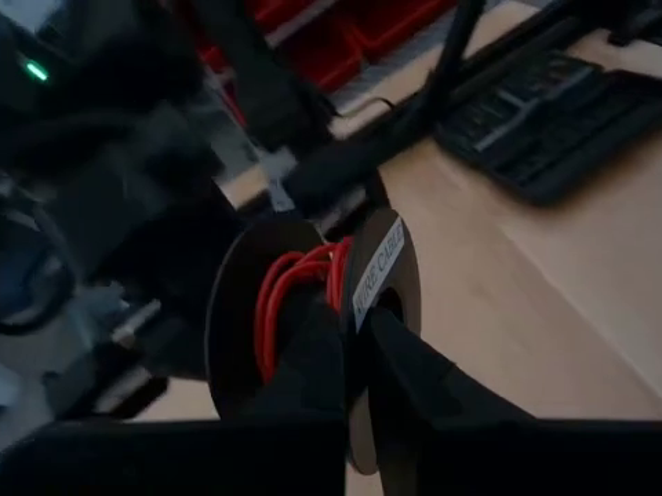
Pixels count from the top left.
Q: the depth at the black spool at pixel <248, 306>? Round it.
A: 0.13 m
Q: the depth at pixel <555, 378>? Round it.
A: 0.31 m
Q: Compute the depth of pixel <476, 280> in camera coordinates. Round it.
A: 0.39 m
Q: Next, the distance between the black spool at pixel <248, 306> and pixel <37, 342>. Round it.
A: 2.78 m
Q: Pick the nearer of pixel <491, 75> and pixel <93, 405>.
A: pixel <93, 405>
